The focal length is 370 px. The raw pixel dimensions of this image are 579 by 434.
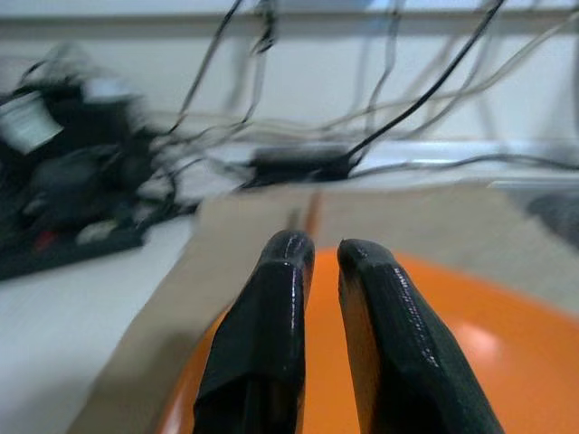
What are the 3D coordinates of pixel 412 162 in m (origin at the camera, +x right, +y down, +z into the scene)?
(0.179, -0.079, 0.541)

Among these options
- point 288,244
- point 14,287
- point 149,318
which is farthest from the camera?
point 14,287

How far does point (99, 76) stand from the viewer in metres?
0.522

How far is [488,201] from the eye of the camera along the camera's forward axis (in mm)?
410

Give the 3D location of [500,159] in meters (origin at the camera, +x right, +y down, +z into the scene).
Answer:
(0.312, -0.084, 0.545)

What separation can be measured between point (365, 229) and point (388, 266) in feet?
0.946

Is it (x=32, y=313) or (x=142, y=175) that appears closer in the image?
(x=32, y=313)

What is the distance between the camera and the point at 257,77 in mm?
515

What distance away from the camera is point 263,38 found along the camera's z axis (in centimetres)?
42.8

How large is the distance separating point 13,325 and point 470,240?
370mm

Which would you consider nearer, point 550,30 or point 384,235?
point 384,235

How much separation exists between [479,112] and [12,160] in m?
0.607

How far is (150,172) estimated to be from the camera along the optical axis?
49.4cm

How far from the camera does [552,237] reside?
0.336 metres

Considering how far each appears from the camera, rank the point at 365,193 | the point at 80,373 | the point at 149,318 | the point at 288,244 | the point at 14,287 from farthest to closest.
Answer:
the point at 365,193 → the point at 14,287 → the point at 149,318 → the point at 80,373 → the point at 288,244

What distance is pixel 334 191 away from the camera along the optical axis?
0.454 metres

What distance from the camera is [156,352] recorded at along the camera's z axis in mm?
218

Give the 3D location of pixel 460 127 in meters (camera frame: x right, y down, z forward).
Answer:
(0.249, -0.131, 0.540)

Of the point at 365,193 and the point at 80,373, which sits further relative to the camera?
the point at 365,193

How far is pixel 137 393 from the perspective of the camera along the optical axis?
191 millimetres

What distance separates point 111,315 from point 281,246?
8.67 inches

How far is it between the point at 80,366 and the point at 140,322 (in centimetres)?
4.3

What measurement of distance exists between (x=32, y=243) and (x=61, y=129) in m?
0.186
